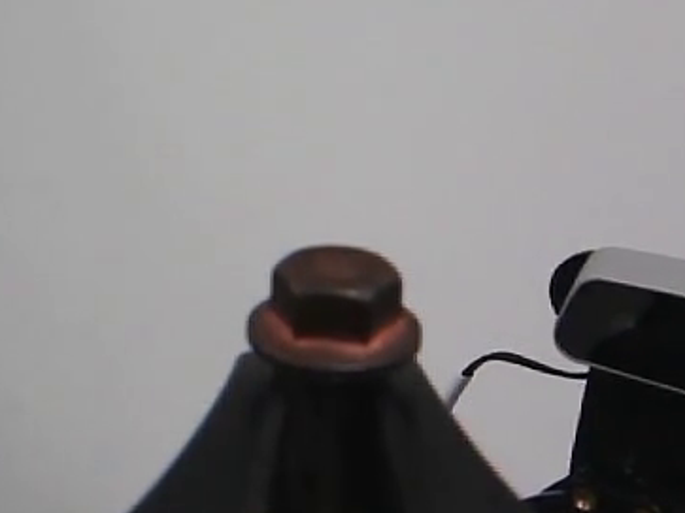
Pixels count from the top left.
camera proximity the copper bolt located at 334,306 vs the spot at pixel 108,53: The copper bolt located at 334,306
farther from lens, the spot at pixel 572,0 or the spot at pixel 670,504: The spot at pixel 572,0
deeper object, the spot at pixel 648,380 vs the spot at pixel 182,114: The spot at pixel 182,114
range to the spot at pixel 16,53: 58.6 cm
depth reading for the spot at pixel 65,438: 67.0 cm
